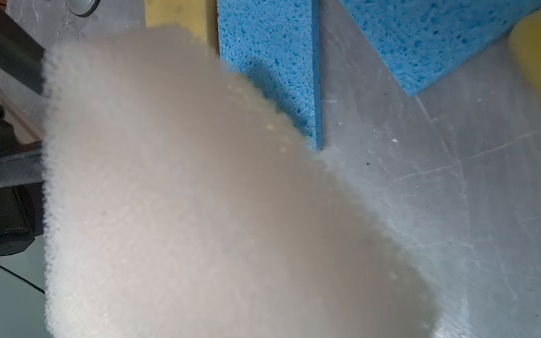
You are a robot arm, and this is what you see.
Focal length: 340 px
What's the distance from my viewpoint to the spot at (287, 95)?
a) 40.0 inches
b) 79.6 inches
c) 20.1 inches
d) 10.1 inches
d
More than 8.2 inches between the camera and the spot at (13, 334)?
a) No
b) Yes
b
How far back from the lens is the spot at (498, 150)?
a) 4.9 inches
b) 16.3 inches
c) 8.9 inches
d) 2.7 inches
c
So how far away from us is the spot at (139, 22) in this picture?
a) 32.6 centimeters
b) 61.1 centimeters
a
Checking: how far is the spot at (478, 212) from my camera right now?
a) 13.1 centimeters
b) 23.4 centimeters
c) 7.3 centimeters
b
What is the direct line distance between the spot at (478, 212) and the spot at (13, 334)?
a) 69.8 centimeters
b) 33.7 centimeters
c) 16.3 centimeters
a
